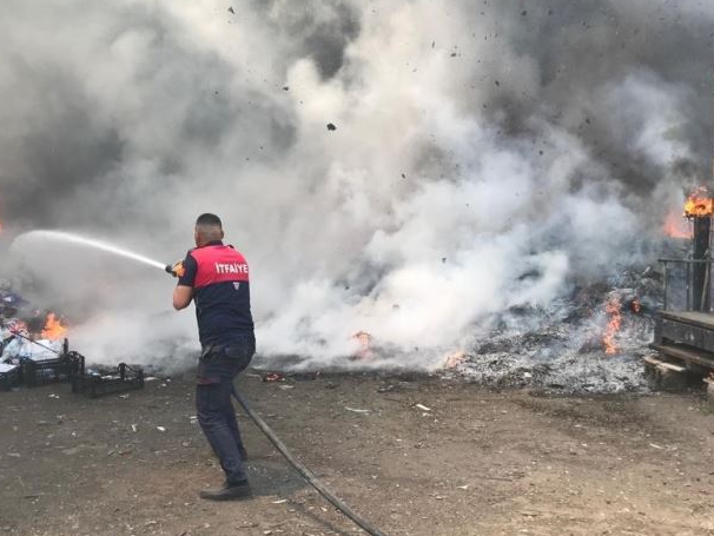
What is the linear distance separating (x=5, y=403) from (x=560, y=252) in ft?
26.5

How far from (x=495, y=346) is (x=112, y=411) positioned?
478cm

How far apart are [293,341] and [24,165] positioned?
8.35 m

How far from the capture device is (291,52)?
12.7 m

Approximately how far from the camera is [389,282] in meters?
9.81

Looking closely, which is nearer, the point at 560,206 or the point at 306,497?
the point at 306,497

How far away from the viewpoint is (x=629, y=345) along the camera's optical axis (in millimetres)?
8188

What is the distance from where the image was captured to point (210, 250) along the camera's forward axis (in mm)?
4338

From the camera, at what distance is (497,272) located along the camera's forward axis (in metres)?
9.70

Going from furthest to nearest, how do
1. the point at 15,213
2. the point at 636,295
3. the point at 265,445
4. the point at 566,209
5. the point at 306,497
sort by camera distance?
1. the point at 15,213
2. the point at 566,209
3. the point at 636,295
4. the point at 265,445
5. the point at 306,497

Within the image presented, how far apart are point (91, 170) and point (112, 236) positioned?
1.76 m

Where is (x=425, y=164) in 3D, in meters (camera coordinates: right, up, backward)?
(1.30, 1.95, -11.52)

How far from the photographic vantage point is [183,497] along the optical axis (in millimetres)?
4070

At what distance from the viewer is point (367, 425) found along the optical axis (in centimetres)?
563

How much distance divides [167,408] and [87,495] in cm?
205

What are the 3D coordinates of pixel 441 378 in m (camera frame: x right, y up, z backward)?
(1.00, -1.30, -7.30)

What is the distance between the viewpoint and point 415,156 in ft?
37.9

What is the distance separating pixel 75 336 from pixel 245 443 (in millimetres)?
5170

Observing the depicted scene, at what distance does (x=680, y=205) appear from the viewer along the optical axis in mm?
12119

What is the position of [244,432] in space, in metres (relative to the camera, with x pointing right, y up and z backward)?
(-0.96, -1.41, -5.41)

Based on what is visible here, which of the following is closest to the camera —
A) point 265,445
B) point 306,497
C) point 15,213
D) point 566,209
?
point 306,497

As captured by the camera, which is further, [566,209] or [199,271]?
[566,209]

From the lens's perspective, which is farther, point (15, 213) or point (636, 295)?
point (15, 213)
